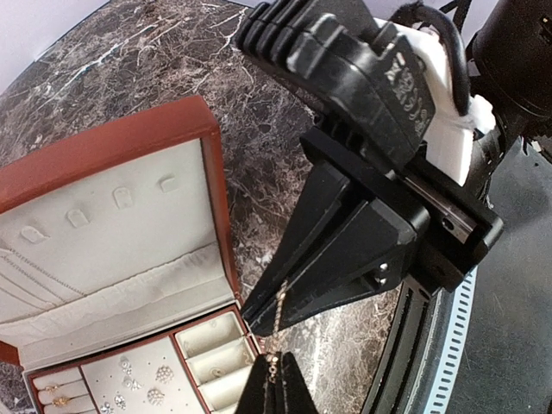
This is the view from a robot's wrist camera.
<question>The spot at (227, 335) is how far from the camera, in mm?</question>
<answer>Roughly 236 millimeters.</answer>
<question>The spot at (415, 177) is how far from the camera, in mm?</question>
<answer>Roughly 106 millimeters.</answer>
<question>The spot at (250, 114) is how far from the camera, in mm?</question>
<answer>Roughly 396 millimeters.</answer>
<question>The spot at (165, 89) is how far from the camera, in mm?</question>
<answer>Roughly 393 millimeters.</answer>
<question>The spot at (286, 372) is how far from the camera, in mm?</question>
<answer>Roughly 77 millimeters.</answer>
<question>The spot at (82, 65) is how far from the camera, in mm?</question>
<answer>Roughly 393 millimeters.</answer>
